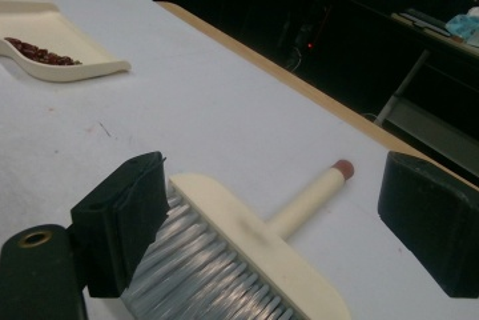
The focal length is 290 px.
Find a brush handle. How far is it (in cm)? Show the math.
Pixel: (319, 191)
Edge pixels: (305, 189), (320, 206)
Apparent size = √((320 − 305)² + (206 − 189)²) = 23 px
Real size ≈ 2.0 cm
Distance = focal length × real size / apparent size = 290 × 2.0 / 23 = 25.2 cm
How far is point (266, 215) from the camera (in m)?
0.247
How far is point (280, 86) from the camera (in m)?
0.448
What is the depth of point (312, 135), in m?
0.366
